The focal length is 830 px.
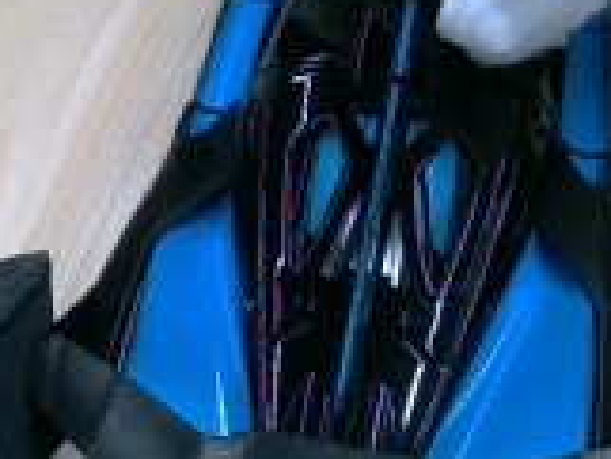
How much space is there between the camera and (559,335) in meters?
0.08

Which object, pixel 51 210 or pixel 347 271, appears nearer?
pixel 347 271

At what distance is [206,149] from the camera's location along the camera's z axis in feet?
0.31

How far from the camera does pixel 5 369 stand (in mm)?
77

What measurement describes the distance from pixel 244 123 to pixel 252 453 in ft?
0.13

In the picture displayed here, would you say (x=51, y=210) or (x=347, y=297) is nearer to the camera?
(x=347, y=297)

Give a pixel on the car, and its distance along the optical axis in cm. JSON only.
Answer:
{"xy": [381, 233], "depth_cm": 8.6}

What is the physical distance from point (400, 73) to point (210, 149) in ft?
0.07

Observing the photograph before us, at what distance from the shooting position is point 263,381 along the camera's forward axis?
0.264ft

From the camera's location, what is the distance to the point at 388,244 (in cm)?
8.6

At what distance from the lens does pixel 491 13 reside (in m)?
0.09

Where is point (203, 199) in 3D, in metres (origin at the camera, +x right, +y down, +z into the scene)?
(-0.011, -0.003, 0.091)

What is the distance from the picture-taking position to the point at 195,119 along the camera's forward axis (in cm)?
9.9

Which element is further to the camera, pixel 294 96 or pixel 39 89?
pixel 39 89

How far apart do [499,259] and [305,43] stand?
3.5cm

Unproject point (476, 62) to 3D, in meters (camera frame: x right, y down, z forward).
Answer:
(0.019, -0.019, 0.095)

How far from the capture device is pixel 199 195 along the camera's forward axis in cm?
9.1
